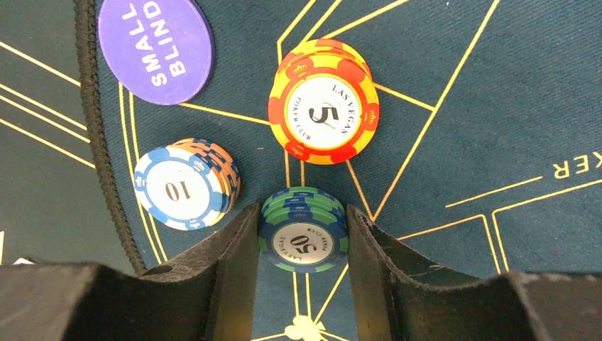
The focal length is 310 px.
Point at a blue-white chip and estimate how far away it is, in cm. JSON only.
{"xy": [176, 182], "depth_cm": 13.0}
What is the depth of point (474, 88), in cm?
12.0
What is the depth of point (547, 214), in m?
0.138
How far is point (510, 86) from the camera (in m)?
0.118
